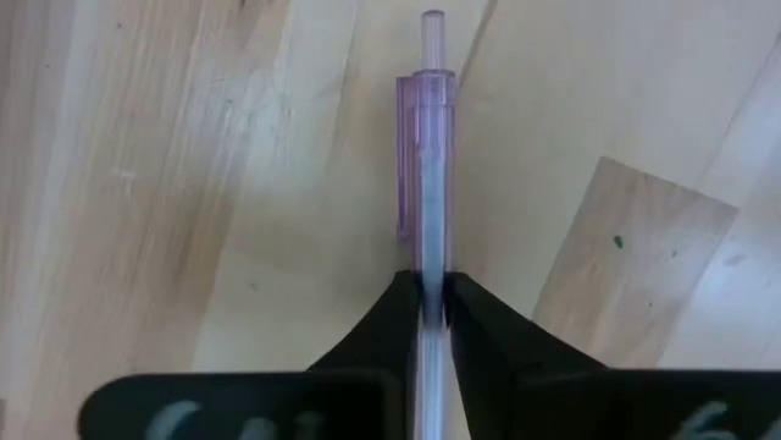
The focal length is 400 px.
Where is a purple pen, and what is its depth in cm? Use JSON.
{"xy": [424, 89], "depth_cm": 8.3}
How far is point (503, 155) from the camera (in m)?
0.089
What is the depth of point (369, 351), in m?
0.065
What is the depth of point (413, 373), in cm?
7.8
